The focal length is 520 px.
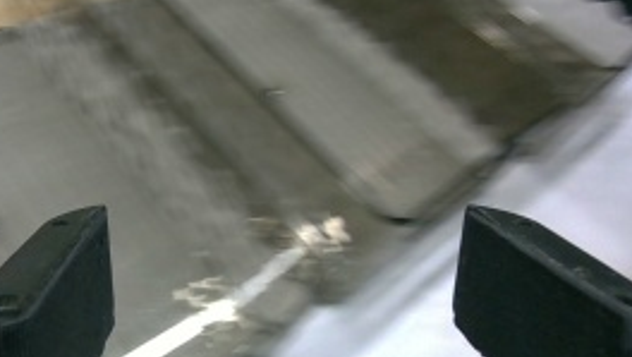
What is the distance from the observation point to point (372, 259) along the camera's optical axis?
0.221 meters

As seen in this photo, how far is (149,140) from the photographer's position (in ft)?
0.760

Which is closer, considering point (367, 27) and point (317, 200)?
point (317, 200)

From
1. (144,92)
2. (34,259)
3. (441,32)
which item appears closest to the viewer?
(34,259)

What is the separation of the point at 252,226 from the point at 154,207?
0.077 metres

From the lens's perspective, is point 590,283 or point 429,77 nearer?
point 590,283

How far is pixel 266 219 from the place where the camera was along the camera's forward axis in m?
0.192

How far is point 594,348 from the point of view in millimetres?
74

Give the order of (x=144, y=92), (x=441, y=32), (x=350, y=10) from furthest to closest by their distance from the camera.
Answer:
(x=350, y=10)
(x=441, y=32)
(x=144, y=92)

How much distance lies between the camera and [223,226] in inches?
8.54

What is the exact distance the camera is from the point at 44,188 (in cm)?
24.0

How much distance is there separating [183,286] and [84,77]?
0.118 m

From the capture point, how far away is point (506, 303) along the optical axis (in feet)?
0.296

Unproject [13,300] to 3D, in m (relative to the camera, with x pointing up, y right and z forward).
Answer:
(-0.016, -0.039, 0.062)

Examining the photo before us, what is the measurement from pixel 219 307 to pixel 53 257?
166 millimetres

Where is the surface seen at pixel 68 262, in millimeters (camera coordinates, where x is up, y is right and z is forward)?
(-13, -37, 74)

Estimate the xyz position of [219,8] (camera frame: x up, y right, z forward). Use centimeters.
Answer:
(12.3, -7.1, 37.4)

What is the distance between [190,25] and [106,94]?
0.179ft

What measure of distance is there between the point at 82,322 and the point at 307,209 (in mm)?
151

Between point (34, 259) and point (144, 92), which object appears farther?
point (144, 92)

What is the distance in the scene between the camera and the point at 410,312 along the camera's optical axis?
26.4cm

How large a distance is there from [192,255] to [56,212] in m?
0.069

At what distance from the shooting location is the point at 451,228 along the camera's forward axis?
309 millimetres
